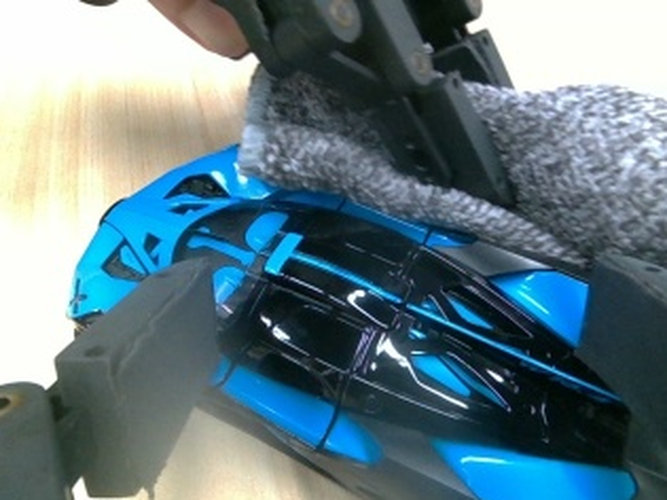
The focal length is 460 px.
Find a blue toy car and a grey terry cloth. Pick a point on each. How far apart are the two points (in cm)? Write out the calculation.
Blue toy car: pixel (399, 367), depth: about 8.3 cm
Grey terry cloth: pixel (636, 185), depth: about 10.2 cm
Gap across the image: about 6.5 cm
Depth gap = 10.2 - 8.3 = 1.9 cm
Total distance = sqrt(gap across the image^2 + depth gap^2) = sqrt(6.5^2 + 1.9^2) = 6.8 cm
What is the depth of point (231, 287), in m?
0.095
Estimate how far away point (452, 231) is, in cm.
10.7
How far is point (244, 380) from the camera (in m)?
0.085
